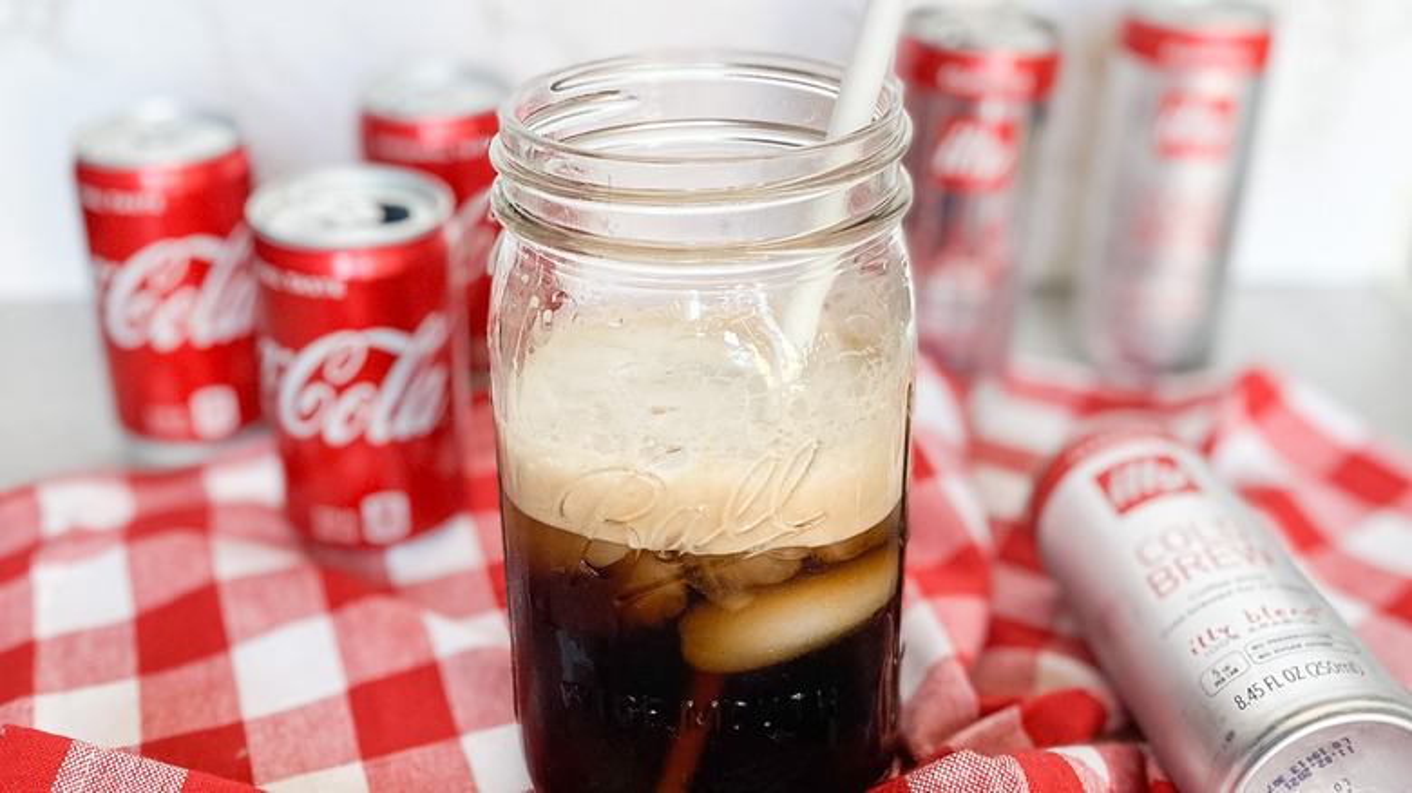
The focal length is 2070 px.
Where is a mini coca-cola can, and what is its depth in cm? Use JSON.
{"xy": [359, 350], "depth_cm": 54.0}
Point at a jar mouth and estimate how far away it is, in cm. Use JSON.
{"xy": [688, 124], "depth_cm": 47.0}
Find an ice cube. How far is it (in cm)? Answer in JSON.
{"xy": [788, 616], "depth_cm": 43.4}
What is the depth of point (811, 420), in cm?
42.5
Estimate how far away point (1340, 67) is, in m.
0.718
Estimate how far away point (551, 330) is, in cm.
44.0
